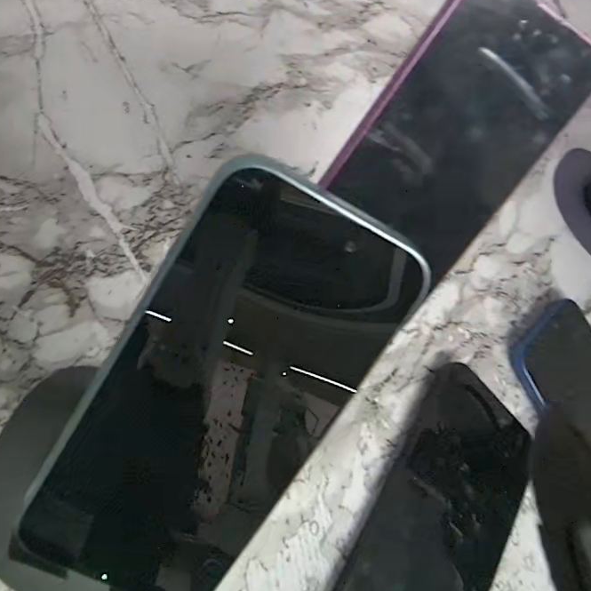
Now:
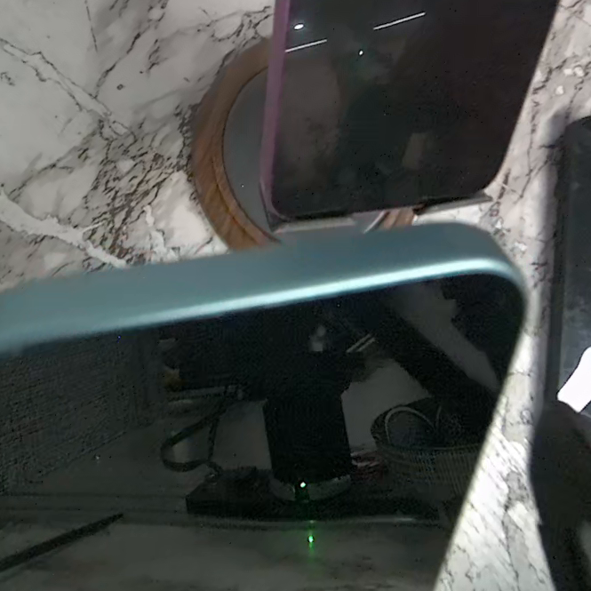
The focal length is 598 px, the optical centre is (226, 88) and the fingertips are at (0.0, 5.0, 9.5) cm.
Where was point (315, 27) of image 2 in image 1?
[353, 186]
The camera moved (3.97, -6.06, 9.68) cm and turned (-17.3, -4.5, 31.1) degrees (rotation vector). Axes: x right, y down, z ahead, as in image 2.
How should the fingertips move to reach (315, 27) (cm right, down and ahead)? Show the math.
In image 1: (353, 186)
Lens distortion: small, but non-square pixels can throw off triangulation
Depth by eye ~ 13.1 cm
Right of the camera = (x - centre x) * depth / focal length = (315 - 226) * 13.1 / 598 = 1.9 cm
Down from the camera = (y - centre y) * depth / focal length = (27 - 88) * 13.1 / 598 = -1.3 cm
Offset = (right, down, depth) - fingertips = (1.9, -1.3, 13.1) - (0.0, 5.0, 9.5) = (1.9, -6.3, 3.6) cm
Would the fingertips close on that exact spot? no
